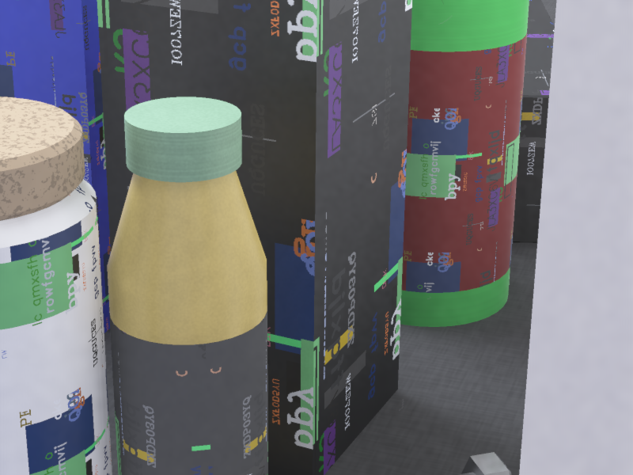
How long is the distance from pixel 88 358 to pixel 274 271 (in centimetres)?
8.0

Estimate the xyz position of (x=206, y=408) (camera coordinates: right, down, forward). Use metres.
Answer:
(-0.029, 0.045, 0.363)

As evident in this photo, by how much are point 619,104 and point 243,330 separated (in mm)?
122

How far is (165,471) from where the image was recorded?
371 millimetres

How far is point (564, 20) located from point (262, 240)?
0.495 feet

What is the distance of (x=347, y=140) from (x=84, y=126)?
0.424 feet

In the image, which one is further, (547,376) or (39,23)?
(39,23)

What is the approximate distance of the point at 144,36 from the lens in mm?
406

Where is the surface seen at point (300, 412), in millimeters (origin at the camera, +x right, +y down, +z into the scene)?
(-5, 55, 430)

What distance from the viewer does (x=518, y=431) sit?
0.474 meters

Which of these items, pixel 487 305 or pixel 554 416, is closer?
pixel 554 416

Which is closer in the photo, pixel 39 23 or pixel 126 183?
pixel 126 183

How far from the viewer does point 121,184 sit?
42.9cm

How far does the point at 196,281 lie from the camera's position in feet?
1.147

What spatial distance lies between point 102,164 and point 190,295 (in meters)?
0.178

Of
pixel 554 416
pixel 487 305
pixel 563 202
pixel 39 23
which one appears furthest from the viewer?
pixel 487 305

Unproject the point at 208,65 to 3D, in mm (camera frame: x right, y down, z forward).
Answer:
(-31, -50, 400)

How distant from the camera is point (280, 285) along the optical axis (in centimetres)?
41.6

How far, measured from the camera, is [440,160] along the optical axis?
519 mm

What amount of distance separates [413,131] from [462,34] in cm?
4.1

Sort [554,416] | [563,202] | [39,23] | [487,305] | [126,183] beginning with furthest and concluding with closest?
1. [487,305]
2. [39,23]
3. [126,183]
4. [554,416]
5. [563,202]

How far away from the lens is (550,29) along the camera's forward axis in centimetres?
70.4

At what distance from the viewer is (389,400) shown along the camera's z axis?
49.3 centimetres
